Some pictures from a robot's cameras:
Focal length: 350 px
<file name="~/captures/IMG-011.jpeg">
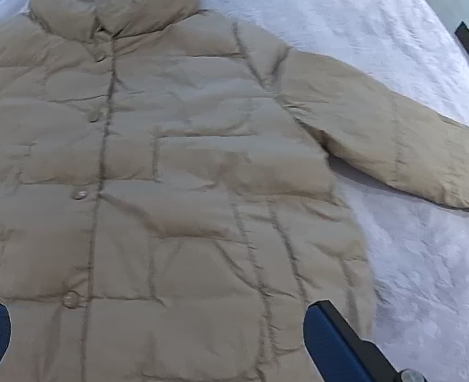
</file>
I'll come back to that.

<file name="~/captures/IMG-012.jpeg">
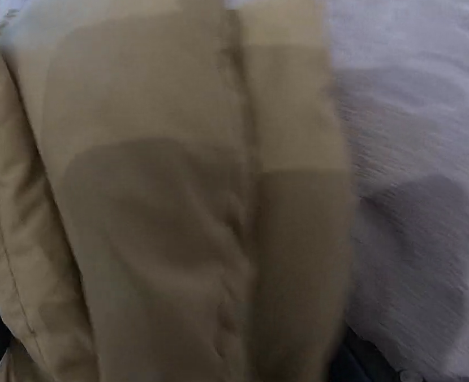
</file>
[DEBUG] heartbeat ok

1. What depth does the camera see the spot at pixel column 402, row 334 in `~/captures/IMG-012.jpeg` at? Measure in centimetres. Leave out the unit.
8.1
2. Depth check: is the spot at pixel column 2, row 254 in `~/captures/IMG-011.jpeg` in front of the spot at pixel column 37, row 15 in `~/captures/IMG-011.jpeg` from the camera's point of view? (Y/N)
Y.
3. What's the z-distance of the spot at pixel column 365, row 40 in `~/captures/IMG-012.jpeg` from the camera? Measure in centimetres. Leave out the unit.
8.4
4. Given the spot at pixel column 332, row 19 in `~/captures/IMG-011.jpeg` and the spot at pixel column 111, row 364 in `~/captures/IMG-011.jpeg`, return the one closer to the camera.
spot at pixel column 111, row 364 in `~/captures/IMG-011.jpeg`
